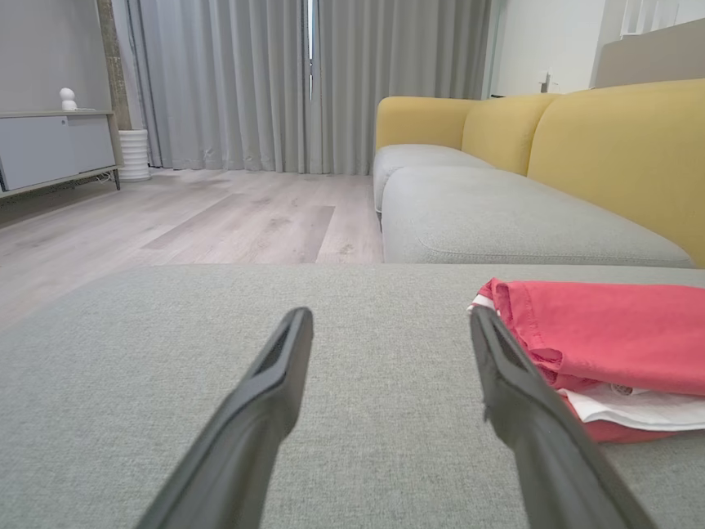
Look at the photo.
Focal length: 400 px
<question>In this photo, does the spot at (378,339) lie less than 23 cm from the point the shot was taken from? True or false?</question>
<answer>false</answer>
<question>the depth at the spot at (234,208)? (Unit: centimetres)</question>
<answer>237.1 cm</answer>
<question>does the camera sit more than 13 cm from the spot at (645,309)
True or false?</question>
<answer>true</answer>
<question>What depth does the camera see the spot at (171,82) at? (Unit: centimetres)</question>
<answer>359.0 cm</answer>
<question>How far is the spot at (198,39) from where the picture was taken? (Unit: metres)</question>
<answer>3.472 m</answer>
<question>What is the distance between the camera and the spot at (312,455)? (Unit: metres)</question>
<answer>0.212 m</answer>
